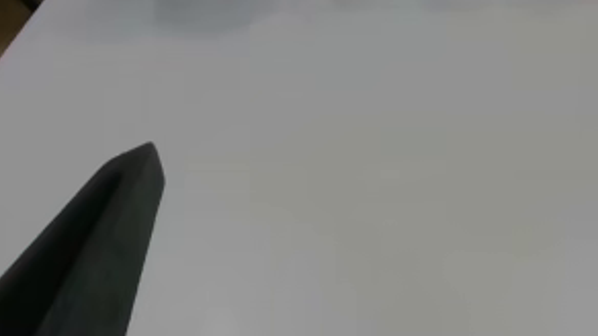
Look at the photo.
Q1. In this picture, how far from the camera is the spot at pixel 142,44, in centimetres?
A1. I'd say 45.0 cm.

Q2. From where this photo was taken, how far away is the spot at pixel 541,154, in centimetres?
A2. Looks like 33.4 cm.

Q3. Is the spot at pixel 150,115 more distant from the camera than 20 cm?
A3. Yes

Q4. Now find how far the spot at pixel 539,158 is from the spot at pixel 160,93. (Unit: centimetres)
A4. About 22.2 cm, straight-line.

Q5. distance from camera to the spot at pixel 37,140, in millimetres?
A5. Roughly 381 mm from the viewpoint.

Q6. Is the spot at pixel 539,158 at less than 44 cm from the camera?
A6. Yes

